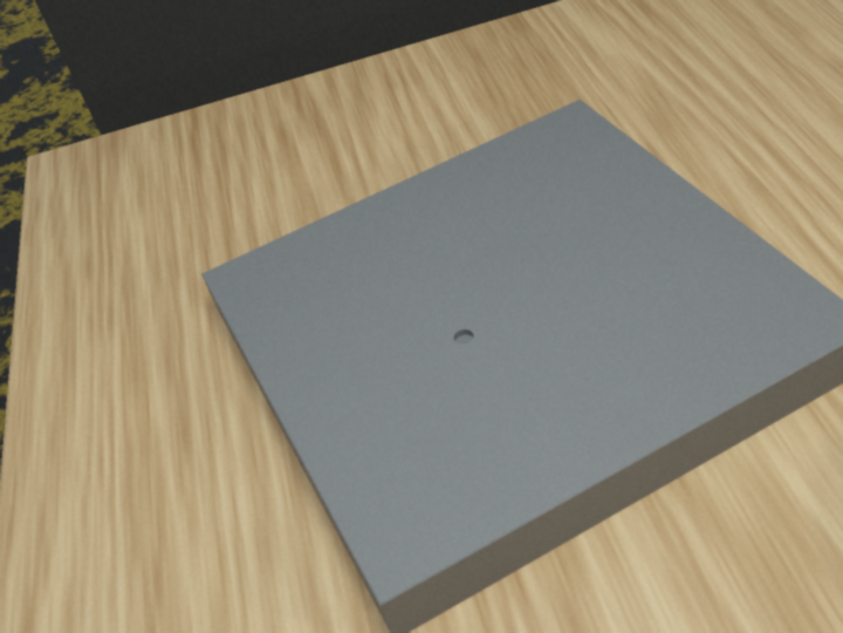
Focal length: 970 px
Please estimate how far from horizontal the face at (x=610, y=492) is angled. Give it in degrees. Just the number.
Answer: 90
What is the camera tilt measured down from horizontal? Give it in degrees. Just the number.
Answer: 45
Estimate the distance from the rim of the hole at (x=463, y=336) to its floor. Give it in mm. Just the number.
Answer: 3
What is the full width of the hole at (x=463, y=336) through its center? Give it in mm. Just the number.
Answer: 8
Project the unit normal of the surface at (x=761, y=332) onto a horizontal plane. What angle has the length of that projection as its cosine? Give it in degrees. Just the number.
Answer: 90
